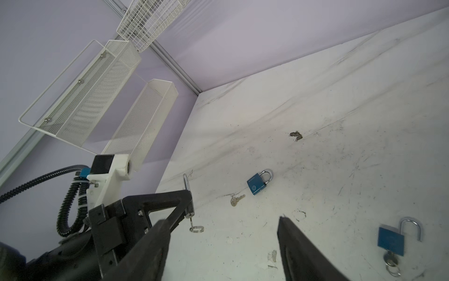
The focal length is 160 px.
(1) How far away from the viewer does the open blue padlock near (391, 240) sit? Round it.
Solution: about 22 centimeters
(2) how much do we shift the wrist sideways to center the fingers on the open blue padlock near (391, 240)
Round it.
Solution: 23 centimeters to the right
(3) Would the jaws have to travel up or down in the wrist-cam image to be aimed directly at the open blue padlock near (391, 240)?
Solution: down
